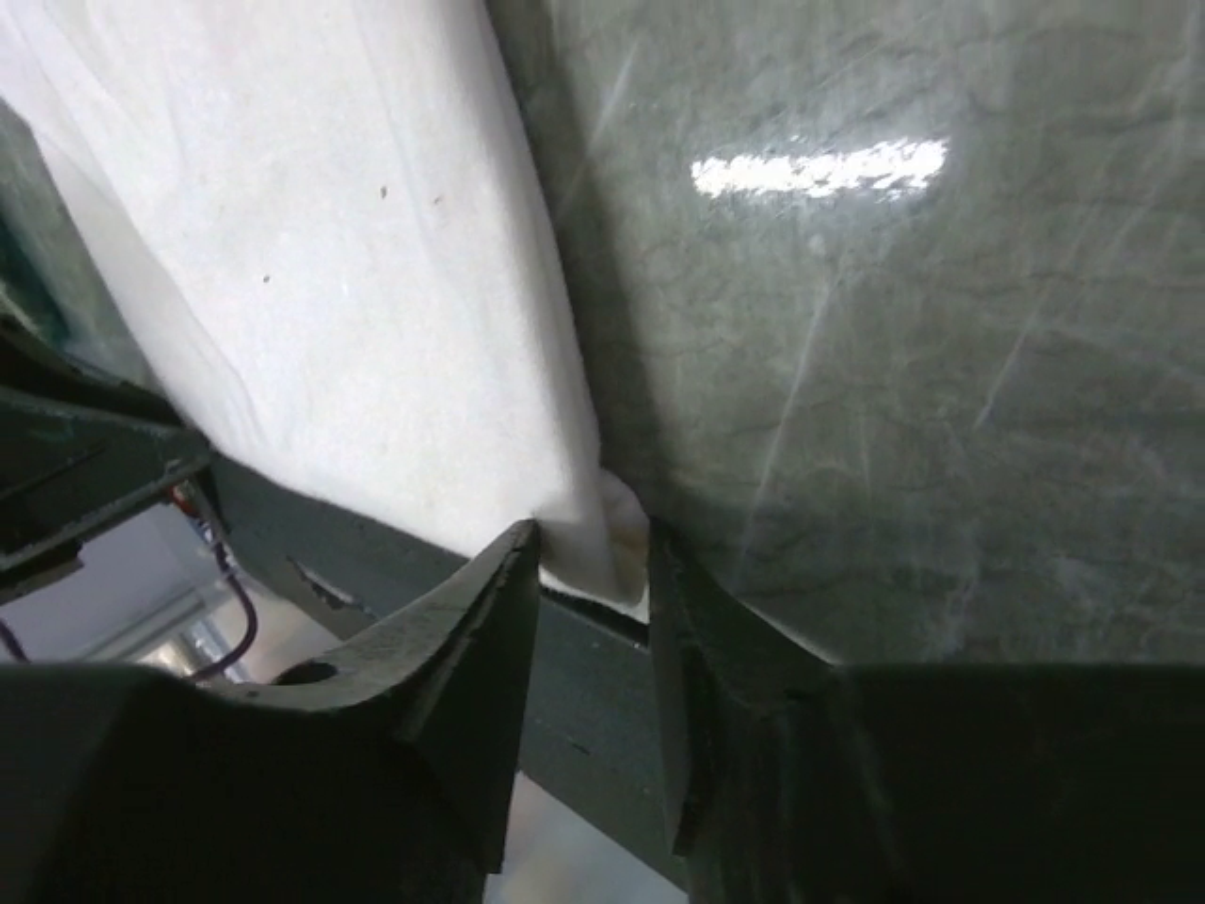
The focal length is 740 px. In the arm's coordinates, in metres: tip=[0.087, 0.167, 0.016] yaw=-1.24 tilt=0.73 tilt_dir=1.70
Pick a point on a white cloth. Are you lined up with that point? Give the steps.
White cloth: pixel (298, 187)
Spot straight below the gripper: (593, 538)
Error right in the picture ≈ -0.096 m
Error up in the picture ≈ 0.045 m
Picture right, in the arm's axes = (cos(yaw), sin(yaw)) = (cos(-1.24), sin(-1.24)) = (0.325, -0.946)
Picture up, in the arm's axes = (-sin(yaw), cos(yaw)) = (0.946, 0.325)
Move = error right × picture right + error up × picture up = -0.096 × (0.325, -0.946) + 0.045 × (0.946, 0.325) = (0.011, 0.105) m
Goal = tip + move = (0.087, 0.167) + (0.011, 0.105) = (0.098, 0.272) m
Distance to move = √(0.011² + 0.105²) = 0.106 m
Lined up (within 0.02 m)? 0.106 ≥ 0.02, so no
